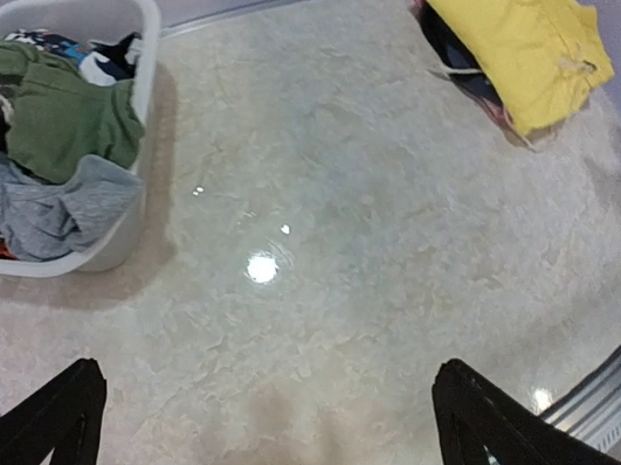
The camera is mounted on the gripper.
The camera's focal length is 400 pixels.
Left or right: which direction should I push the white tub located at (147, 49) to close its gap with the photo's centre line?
Right.
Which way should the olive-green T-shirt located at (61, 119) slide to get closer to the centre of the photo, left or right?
Right.
